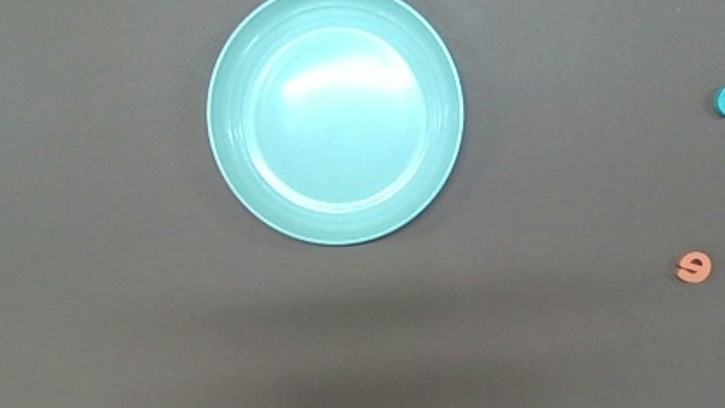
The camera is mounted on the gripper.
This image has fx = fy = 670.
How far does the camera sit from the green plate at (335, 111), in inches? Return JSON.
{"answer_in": 21.0}
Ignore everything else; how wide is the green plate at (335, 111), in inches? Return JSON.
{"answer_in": 7.8}
